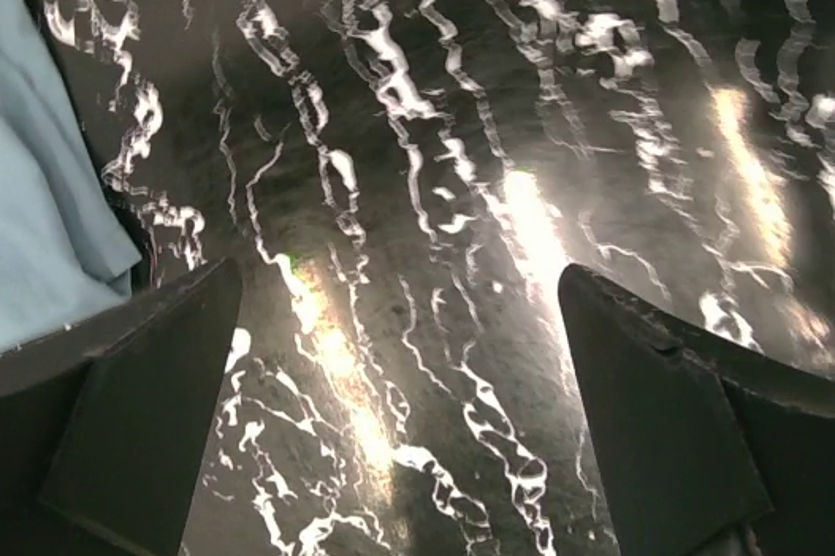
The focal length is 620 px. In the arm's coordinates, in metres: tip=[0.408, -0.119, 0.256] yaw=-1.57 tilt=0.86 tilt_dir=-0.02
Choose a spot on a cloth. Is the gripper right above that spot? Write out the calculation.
Cloth: at (15, 251)
Where the gripper would land: (393, 226)
Gap right in the picture ~ -0.215 m
Gap up in the picture ~ -0.015 m
Picture right, in the arm's axes = (cos(yaw), sin(yaw)) = (cos(-1.57), sin(-1.57)) = (0.001, -1.000)
Picture up, in the arm's axes = (-sin(yaw), cos(yaw)) = (1.000, 0.001)
Move = gap right * picture right + gap up * picture up = -0.215 * (0.001, -1.000) + (-0.015) * (1.000, 0.001) = (-0.015, 0.215) m
Target = tip + move = (0.408, -0.119) + (-0.015, 0.215) = (0.393, 0.096) m
Length of the move = sqrt((-0.015)**2 + 0.215**2) = 0.216 m
Lined up (within 0.02 m)? 0.216 >= 0.02, so no
